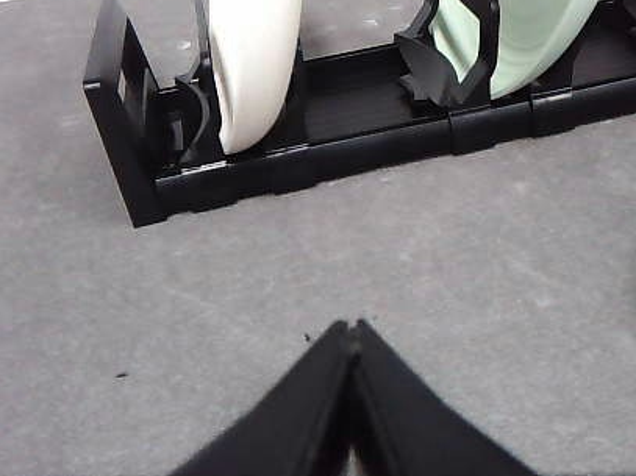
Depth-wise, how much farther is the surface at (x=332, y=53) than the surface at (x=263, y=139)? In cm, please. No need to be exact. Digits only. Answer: 14
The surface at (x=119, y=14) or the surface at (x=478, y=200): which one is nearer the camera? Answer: surface at (x=478, y=200)
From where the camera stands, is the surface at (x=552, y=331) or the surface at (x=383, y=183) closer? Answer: surface at (x=552, y=331)
